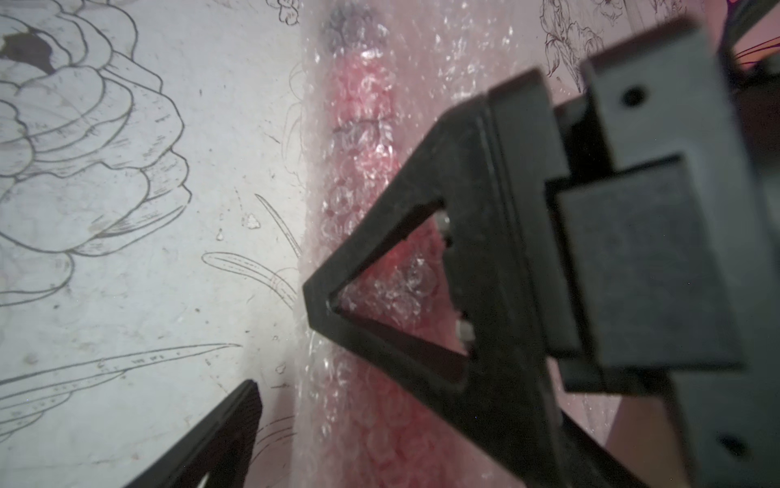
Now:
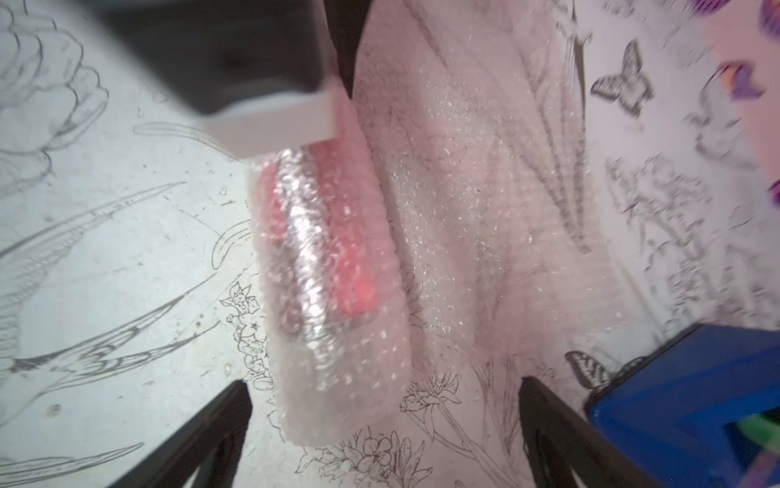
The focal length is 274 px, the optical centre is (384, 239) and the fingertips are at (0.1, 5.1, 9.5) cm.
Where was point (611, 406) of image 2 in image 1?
out of view
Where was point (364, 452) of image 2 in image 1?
out of view
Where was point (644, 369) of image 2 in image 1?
out of view
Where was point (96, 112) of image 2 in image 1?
[165, 217]
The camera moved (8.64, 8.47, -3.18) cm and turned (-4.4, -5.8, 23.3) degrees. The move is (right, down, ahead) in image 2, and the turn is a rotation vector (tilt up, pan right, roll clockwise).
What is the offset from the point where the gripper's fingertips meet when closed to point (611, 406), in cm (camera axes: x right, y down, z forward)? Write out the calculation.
Same point in image 1: out of view, so can't triangulate
Depth by eye: about 19.6 cm
Right of the camera: about 16.3 cm
Down from the camera: about 11.2 cm
Offset = (right, down, depth) - fingertips = (16.3, 11.2, 19.6) - (0.1, 5.1, 9.5) = (16.2, 6.1, 10.1) cm
Between the fingers? no
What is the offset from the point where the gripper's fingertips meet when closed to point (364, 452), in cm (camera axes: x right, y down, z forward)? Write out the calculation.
Same point in image 1: out of view, so can't triangulate
Depth by eye: about 16.3 cm
Right of the camera: about -1.2 cm
Down from the camera: about 11.8 cm
Offset = (right, down, depth) - fingertips = (-1.2, 11.8, 16.3) - (0.1, 5.1, 9.5) = (-1.3, 6.7, 6.8) cm
Between the fingers? no
